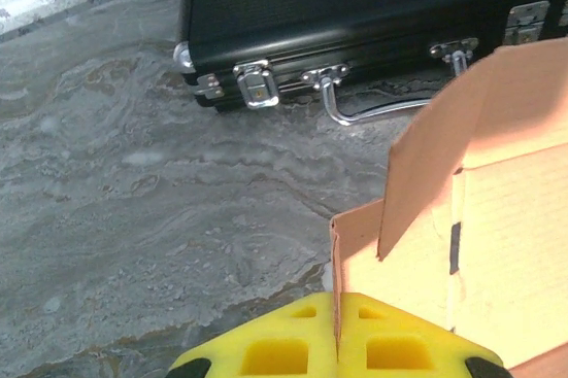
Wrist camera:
width of the metal latch at column 259, row 90 in centimeters? Return JSON.
Answer:
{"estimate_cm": 2.6}
Work out whether the paper box or the metal latch at column 259, row 90 is the more distant one. Return JSON.
Answer:
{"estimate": "metal latch"}
What's the spatial distance between the paper box at column 508, row 234 and the metal latch at column 259, row 90 in centimeters? Return JSON.
Answer:
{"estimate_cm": 20.4}
